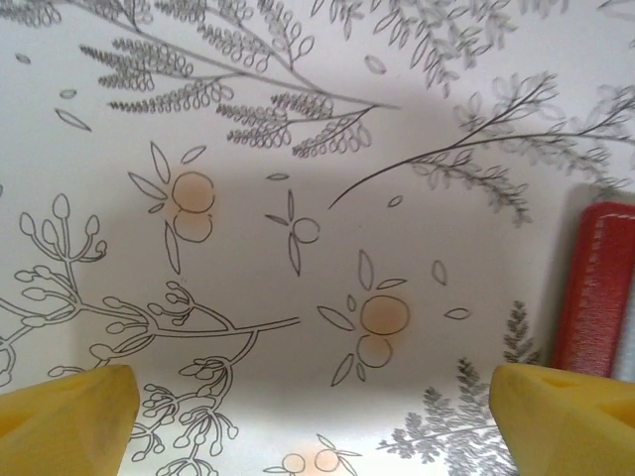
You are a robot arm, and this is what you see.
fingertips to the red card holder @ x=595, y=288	7 centimetres
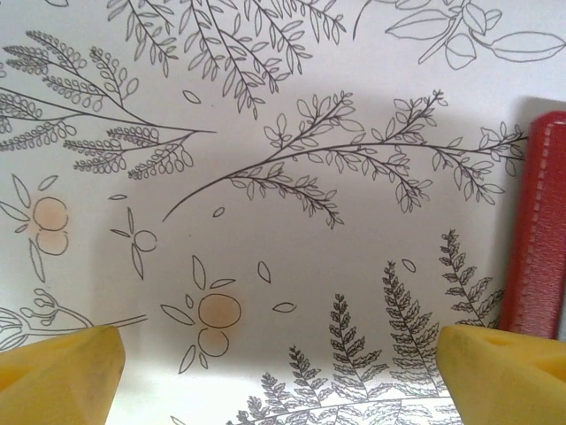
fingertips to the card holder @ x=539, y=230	7 centimetres
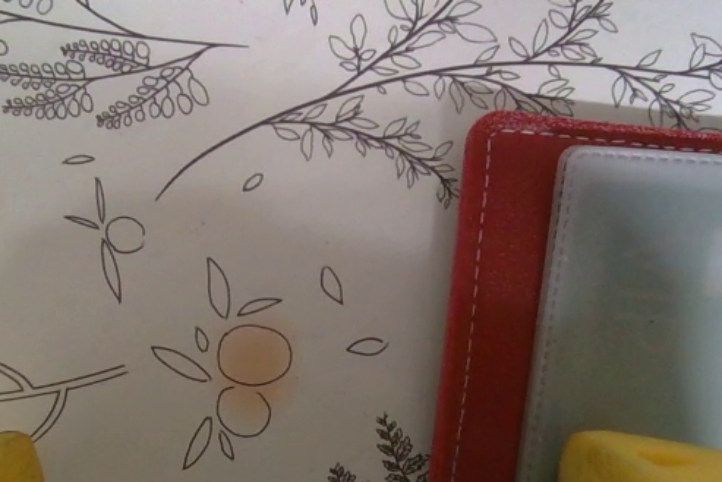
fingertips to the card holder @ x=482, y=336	3 centimetres
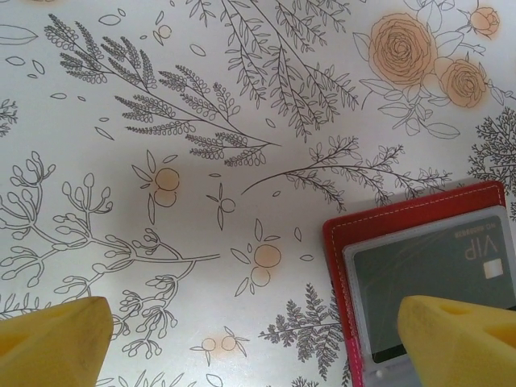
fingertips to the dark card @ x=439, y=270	11 centimetres
